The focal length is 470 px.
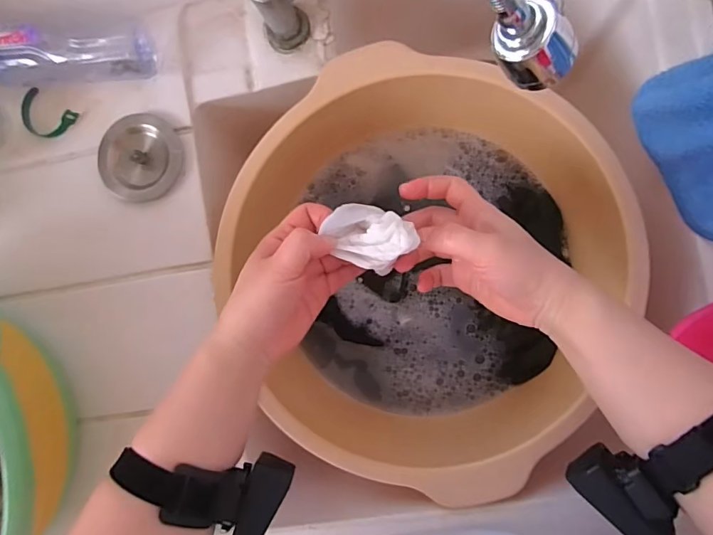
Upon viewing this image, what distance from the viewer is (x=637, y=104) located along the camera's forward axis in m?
0.406

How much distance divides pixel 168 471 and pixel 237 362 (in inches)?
3.17

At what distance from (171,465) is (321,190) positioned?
336mm

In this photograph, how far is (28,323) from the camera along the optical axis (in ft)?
1.580

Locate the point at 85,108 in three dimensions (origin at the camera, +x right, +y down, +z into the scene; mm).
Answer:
(-278, -163, 486)

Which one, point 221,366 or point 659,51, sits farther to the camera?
point 659,51

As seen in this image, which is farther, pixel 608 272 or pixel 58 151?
pixel 58 151

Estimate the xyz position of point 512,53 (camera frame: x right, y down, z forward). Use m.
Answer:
(0.103, -0.141, 0.312)

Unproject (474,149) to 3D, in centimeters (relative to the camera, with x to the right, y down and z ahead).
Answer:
(13.2, -13.2, 52.8)

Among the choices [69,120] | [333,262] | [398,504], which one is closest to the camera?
[333,262]

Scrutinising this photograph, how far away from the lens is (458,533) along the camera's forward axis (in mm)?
414

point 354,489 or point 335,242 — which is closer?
point 335,242

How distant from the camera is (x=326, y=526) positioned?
44.4cm

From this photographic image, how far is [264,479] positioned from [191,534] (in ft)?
0.184

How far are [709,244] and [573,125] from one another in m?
0.149

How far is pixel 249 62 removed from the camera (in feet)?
1.553

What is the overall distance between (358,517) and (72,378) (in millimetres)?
320

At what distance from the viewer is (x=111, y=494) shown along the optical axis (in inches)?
12.04

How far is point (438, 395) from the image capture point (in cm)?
53.3

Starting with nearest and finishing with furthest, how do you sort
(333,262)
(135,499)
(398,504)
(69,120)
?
(135,499)
(333,262)
(398,504)
(69,120)

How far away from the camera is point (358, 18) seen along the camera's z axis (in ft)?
1.938

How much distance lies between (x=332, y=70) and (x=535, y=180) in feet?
0.813

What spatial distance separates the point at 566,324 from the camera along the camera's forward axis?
316mm
